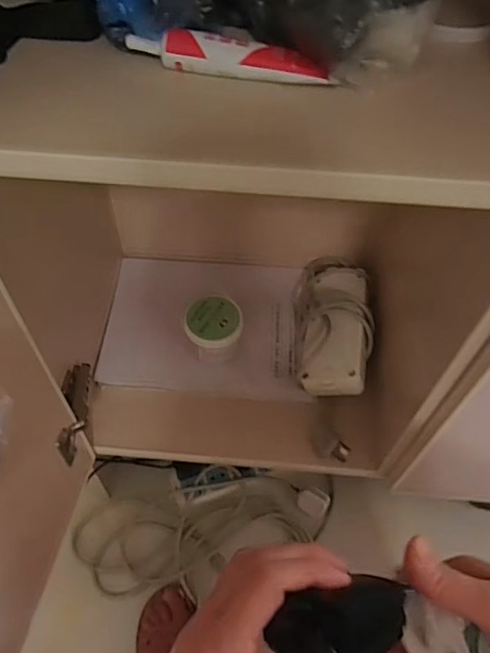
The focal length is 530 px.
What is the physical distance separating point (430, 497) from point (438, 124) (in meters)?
0.67

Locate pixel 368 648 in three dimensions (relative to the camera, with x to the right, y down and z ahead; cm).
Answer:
(6.0, 15.6, 26.1)

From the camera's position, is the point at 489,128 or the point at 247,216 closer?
the point at 489,128

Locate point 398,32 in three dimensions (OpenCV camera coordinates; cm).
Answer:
(9.6, -18.3, 32.3)

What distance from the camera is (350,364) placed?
652mm

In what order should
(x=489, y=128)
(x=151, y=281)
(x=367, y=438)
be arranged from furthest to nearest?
1. (x=151, y=281)
2. (x=367, y=438)
3. (x=489, y=128)

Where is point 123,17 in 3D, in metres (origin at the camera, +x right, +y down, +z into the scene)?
(-0.078, -0.198, 0.331)

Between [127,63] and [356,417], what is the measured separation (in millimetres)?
500

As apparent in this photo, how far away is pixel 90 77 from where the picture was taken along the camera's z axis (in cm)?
35.0

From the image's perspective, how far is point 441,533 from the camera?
0.85 metres

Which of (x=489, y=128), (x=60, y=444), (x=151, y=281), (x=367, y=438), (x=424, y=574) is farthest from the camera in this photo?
(x=151, y=281)

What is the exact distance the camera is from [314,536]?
2.729 ft

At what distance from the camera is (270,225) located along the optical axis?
2.537 feet

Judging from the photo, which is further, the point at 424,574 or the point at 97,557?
the point at 97,557

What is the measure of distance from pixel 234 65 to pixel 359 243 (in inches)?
18.52

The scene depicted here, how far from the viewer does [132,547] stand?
31.24 inches

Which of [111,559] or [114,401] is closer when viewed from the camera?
[114,401]

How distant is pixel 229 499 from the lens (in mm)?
828

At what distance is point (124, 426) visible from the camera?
2.334ft

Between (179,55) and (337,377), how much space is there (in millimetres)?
422

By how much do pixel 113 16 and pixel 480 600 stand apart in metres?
0.40

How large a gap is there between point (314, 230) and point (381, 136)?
0.41 meters

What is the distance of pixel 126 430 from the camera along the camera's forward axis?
0.71 m
